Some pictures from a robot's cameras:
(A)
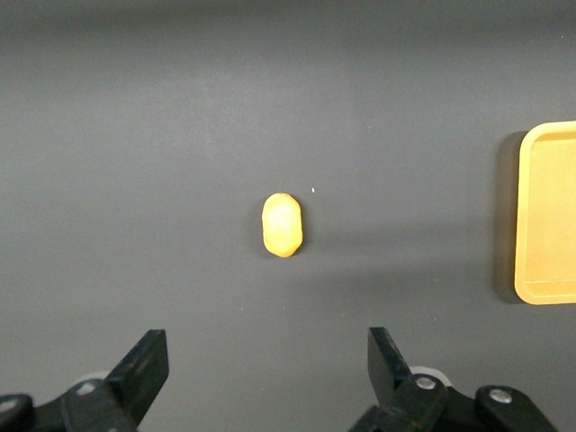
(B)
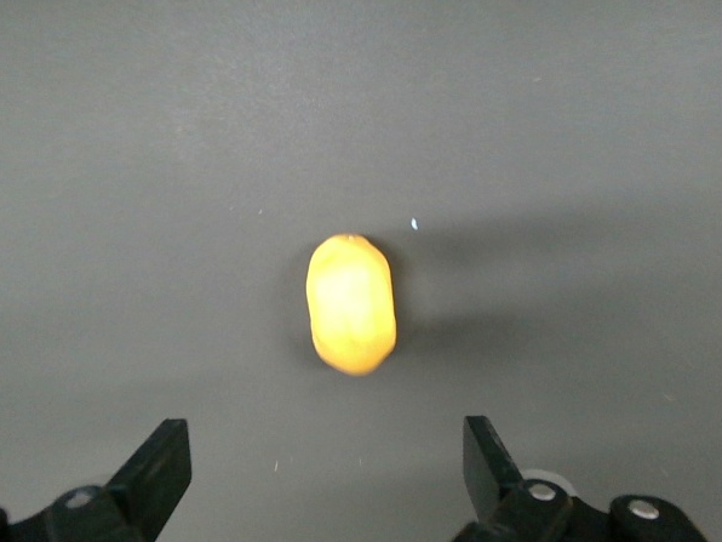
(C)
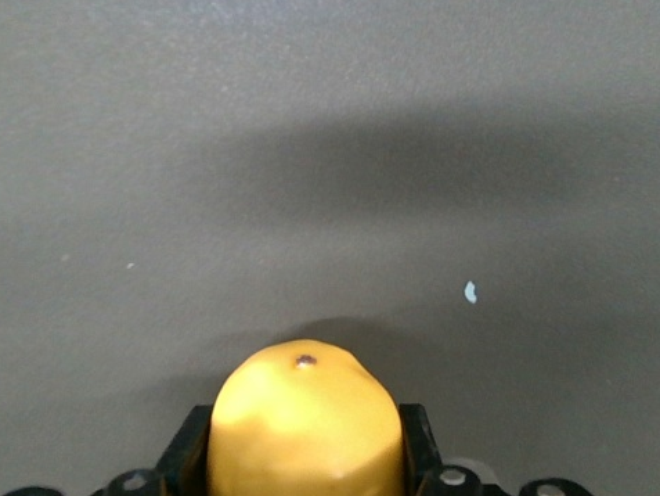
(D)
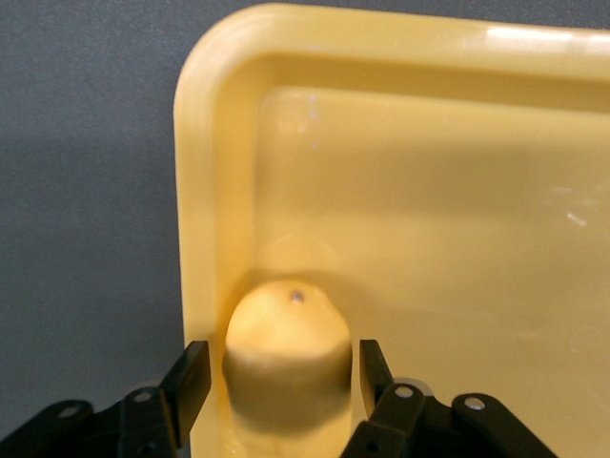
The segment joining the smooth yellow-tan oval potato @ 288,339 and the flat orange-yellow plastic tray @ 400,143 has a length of 9.2 centimeters.
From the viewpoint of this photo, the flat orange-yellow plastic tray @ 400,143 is 15.6 centimeters away.
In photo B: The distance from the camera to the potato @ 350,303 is 28.2 centimeters.
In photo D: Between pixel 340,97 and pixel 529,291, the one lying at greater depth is pixel 529,291.
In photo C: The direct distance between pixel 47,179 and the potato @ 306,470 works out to 11.3 centimeters.
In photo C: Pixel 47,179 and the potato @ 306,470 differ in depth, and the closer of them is the potato @ 306,470.
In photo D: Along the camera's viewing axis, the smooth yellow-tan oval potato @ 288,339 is 14.0 centimeters out.
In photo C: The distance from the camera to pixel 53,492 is 11.1 centimeters.
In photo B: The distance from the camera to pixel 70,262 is 33.4 centimeters.
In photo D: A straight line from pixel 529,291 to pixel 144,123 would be 19.5 centimeters long.
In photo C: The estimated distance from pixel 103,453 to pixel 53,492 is 8.1 centimeters.
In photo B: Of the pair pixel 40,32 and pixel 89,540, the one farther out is pixel 40,32.
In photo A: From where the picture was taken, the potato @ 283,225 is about 47.6 centimeters away.
